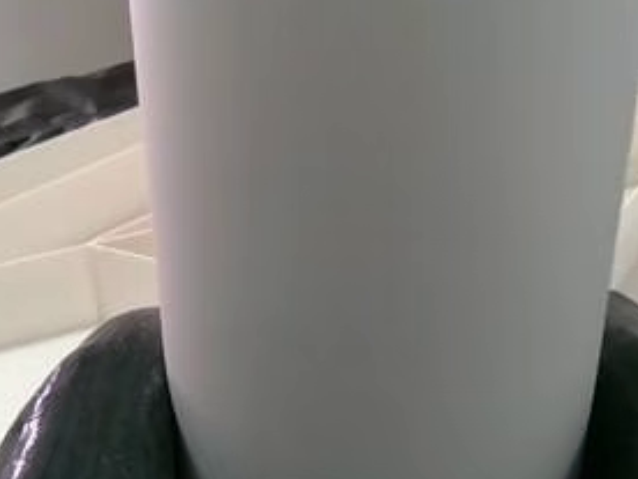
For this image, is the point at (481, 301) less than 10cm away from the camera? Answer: Yes.
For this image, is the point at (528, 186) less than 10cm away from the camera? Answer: Yes.
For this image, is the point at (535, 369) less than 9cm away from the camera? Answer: Yes.
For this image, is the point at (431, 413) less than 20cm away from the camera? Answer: Yes.
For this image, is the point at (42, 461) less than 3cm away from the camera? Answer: No.
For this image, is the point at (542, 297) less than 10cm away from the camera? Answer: Yes.
